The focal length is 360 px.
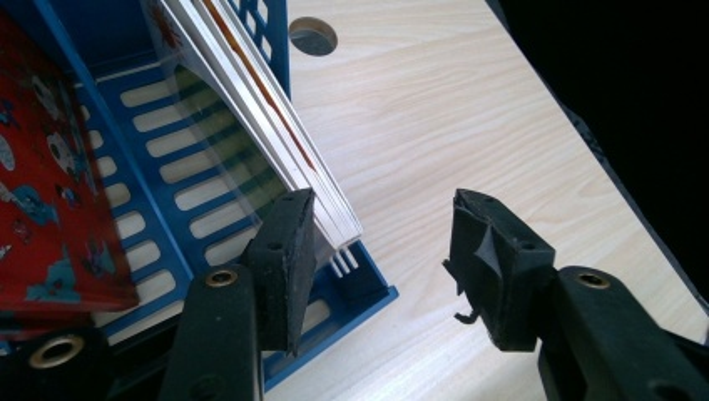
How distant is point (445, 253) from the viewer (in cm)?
31.5

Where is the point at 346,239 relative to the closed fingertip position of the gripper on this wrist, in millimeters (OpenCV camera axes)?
(-12, 8, 33)

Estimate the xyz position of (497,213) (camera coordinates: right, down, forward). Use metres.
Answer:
(0.036, 0.003, 0.091)

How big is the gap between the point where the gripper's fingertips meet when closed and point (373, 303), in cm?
9.2

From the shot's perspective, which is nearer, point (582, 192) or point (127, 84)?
point (127, 84)

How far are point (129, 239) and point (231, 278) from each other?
21.9 centimetres

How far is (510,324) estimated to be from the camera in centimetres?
7.9

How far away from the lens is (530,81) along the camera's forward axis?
1.401 feet

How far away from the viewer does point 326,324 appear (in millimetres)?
256

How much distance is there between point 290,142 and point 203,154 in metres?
0.16

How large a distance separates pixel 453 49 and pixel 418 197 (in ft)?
0.64

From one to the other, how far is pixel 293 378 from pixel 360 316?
10.3 cm

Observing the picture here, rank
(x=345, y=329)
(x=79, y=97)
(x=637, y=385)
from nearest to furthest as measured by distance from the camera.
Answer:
1. (x=637, y=385)
2. (x=345, y=329)
3. (x=79, y=97)

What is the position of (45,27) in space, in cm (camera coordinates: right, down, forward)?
(-19.6, -11.1, 23.0)

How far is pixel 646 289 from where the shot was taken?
364 millimetres

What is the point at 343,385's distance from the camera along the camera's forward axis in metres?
0.26

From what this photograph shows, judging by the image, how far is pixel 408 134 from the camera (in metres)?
0.35

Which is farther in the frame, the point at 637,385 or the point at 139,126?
the point at 139,126

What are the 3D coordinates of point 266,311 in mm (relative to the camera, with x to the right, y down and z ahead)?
(-18, 23, 74)

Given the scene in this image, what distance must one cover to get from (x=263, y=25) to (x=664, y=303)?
1.465ft

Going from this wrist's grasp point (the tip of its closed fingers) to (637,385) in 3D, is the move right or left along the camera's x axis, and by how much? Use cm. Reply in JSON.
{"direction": "right", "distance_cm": 2.7}

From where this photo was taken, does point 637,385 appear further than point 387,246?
No

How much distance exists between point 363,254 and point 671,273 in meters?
0.38

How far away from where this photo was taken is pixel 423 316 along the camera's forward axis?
290 millimetres

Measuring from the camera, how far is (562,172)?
0.39m

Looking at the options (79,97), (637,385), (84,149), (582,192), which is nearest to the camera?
(637,385)

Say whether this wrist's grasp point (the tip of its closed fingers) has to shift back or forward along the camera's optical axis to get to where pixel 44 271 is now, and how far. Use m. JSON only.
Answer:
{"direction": "forward", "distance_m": 0.034}
